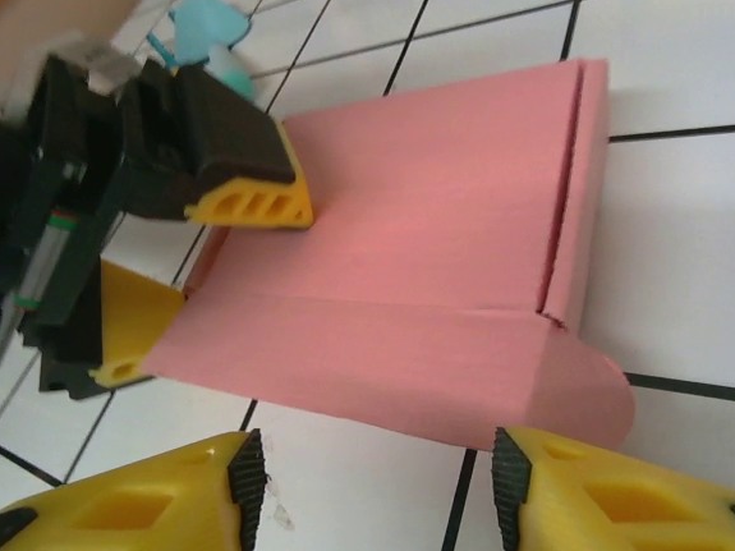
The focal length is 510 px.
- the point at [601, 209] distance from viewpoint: 18.9cm
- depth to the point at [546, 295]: 13.8cm
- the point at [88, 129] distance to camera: 14.1cm
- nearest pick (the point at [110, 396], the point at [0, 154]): the point at [0, 154]
